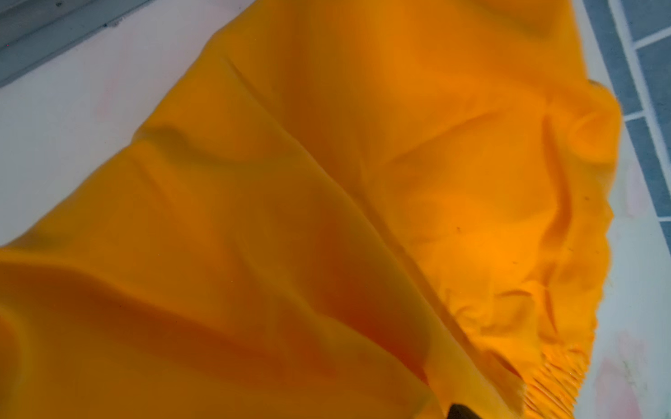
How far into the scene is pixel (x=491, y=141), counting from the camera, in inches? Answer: 6.3 inches
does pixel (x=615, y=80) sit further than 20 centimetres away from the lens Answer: Yes
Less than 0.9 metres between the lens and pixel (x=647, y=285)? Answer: Yes
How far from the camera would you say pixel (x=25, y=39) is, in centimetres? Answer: 10.6 centimetres
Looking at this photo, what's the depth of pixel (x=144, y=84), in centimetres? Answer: 12.0 centimetres
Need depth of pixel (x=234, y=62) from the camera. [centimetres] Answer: 13.6 centimetres
